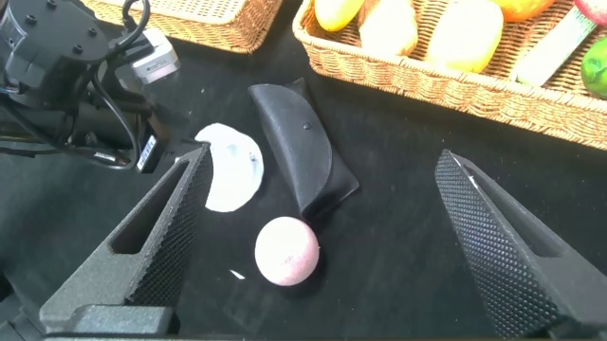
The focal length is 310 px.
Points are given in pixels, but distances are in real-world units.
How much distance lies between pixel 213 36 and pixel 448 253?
403 millimetres

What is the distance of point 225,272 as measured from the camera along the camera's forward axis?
0.364m

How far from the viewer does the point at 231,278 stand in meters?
0.359

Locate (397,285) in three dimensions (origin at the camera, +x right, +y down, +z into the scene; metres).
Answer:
(0.094, 0.110, 0.300)

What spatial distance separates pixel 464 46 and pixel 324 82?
161mm

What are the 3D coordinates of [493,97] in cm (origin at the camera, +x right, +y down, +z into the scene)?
(17.4, -6.9, 27.7)

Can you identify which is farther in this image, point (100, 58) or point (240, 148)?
point (240, 148)

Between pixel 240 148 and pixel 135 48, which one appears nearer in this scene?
pixel 135 48

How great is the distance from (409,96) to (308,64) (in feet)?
0.450

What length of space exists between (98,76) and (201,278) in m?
0.243

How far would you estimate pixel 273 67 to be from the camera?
0.421 meters

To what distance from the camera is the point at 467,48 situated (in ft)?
0.926

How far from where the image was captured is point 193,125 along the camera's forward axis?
441 millimetres

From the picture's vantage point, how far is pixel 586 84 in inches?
10.39

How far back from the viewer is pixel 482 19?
10.95 inches

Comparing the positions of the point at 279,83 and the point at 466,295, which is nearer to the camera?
the point at 466,295

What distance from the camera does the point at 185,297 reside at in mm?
372
